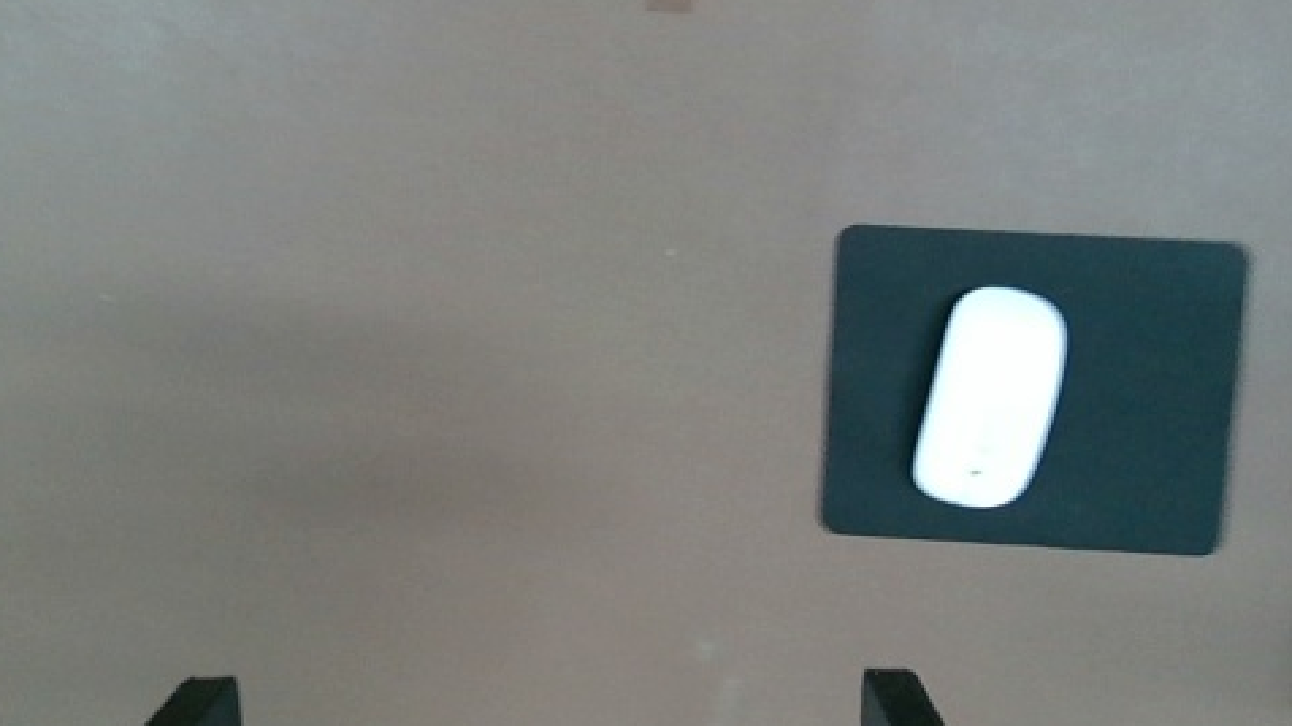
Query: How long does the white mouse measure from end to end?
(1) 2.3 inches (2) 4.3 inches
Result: (2) 4.3 inches
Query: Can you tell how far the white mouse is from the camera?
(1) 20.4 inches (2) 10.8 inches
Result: (1) 20.4 inches
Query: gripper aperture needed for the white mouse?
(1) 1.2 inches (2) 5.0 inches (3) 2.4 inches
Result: (3) 2.4 inches
